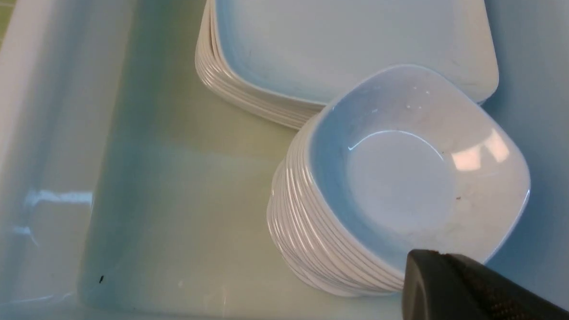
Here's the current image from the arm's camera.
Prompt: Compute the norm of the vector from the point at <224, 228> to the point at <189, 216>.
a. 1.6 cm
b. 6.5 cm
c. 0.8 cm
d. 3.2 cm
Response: d

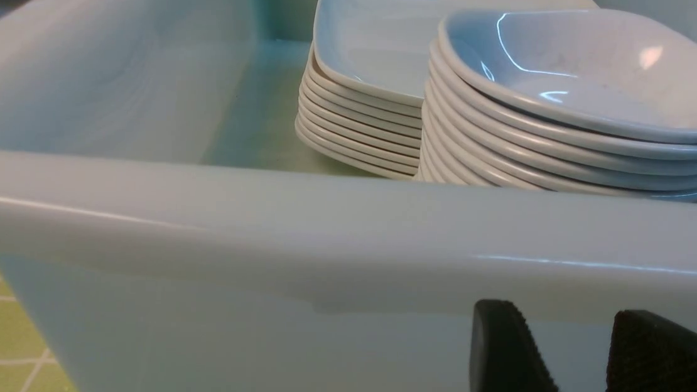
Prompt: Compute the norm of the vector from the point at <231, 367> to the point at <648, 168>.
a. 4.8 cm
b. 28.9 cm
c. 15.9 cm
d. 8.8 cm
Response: c

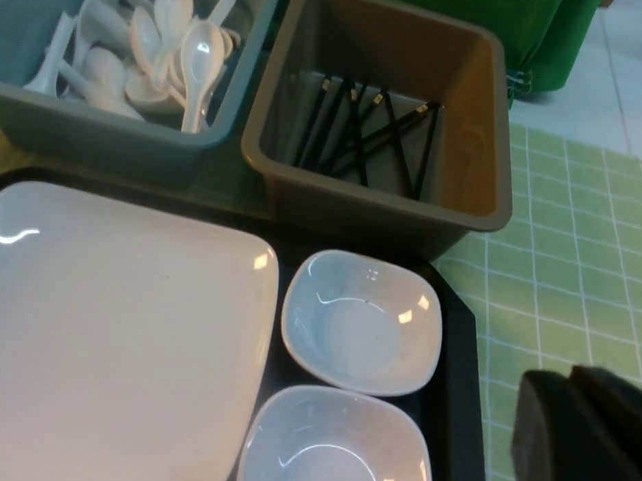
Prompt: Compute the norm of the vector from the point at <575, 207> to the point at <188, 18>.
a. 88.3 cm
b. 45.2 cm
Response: b

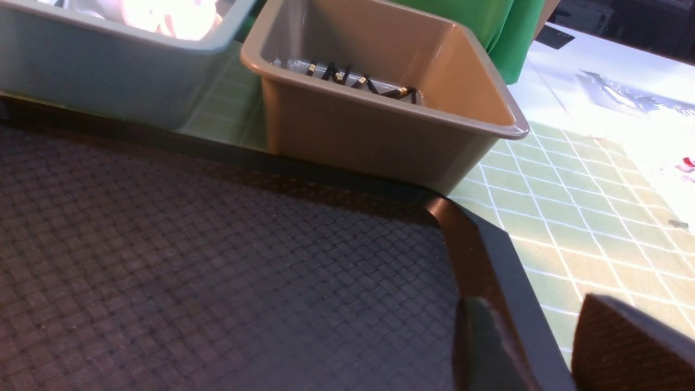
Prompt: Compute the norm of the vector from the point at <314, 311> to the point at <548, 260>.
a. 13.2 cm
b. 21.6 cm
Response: b

